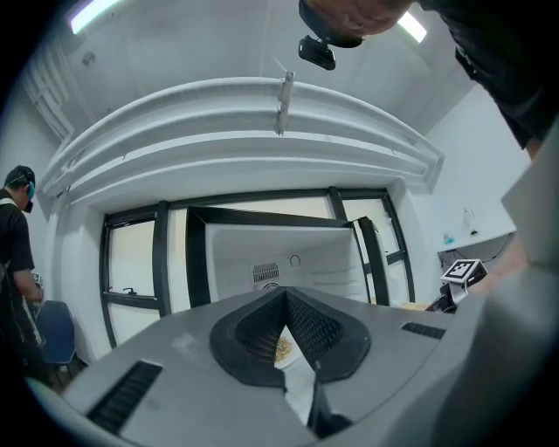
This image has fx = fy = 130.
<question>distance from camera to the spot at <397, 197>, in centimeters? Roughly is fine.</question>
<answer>approximately 136 cm</answer>
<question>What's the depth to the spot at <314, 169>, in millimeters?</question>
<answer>approximately 1019 mm</answer>
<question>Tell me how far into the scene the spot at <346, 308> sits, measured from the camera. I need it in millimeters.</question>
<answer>approximately 69 mm</answer>
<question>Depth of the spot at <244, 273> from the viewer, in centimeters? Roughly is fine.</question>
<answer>approximately 35 cm</answer>
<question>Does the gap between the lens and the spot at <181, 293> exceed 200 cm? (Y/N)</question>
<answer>N</answer>
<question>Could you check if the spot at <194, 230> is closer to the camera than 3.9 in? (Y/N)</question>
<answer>N</answer>
